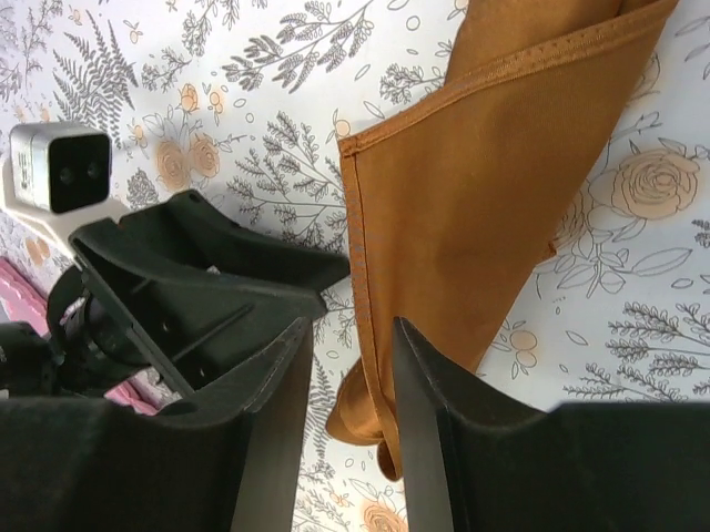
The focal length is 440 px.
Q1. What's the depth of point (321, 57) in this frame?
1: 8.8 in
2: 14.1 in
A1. 1

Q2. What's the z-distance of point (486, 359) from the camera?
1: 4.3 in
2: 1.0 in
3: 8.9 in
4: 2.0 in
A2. 3

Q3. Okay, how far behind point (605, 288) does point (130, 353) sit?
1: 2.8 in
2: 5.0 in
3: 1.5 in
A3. 1

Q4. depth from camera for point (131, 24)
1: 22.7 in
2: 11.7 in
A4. 2

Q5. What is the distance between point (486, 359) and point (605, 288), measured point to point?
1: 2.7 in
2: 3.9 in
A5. 1

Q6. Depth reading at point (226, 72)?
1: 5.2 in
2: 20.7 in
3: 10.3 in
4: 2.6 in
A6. 3

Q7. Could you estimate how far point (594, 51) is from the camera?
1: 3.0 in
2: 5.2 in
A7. 2

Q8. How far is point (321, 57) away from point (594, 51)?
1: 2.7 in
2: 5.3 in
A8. 2

